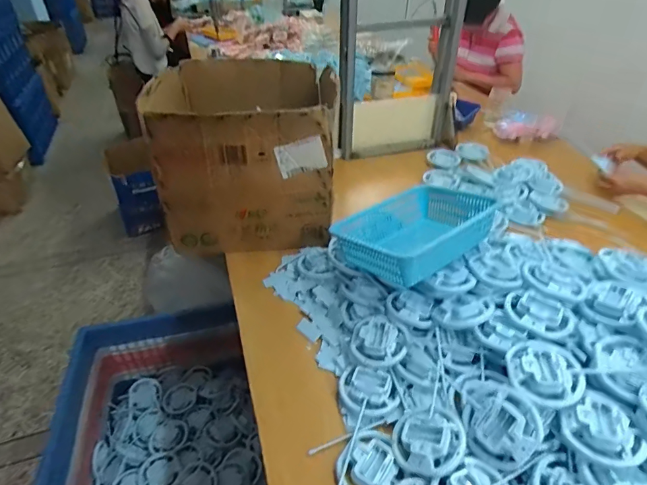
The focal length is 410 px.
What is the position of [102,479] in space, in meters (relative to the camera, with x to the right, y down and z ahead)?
(-0.611, 0.656, 1.138)

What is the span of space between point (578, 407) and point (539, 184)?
784 millimetres

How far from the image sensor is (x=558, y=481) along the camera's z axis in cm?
54.0

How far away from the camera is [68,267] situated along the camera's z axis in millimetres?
2116

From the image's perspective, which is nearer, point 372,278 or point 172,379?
point 372,278

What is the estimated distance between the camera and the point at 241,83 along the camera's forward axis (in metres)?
1.18

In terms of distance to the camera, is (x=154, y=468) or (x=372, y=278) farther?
(x=154, y=468)

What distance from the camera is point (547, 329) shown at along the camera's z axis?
2.151 ft

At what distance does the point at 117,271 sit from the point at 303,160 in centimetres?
173.3

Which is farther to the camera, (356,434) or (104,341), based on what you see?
(104,341)

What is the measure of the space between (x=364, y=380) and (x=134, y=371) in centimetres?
102.5

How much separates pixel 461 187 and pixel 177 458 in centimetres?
111.2

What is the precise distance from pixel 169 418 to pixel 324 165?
89.7 centimetres

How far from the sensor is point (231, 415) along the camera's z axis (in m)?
1.26

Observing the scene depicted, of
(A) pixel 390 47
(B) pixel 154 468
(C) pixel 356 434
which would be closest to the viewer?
(C) pixel 356 434

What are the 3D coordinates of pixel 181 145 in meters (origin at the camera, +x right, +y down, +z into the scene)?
(-0.295, -0.202, 0.854)

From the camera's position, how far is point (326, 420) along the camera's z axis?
26.20 inches

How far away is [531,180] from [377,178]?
1.616ft

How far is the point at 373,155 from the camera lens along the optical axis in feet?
4.85

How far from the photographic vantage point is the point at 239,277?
0.93 meters

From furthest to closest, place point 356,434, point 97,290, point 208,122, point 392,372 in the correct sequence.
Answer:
point 97,290
point 208,122
point 392,372
point 356,434

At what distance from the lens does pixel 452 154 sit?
4.716 ft

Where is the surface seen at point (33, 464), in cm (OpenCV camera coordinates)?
(-97.8, 75.2, 138.9)
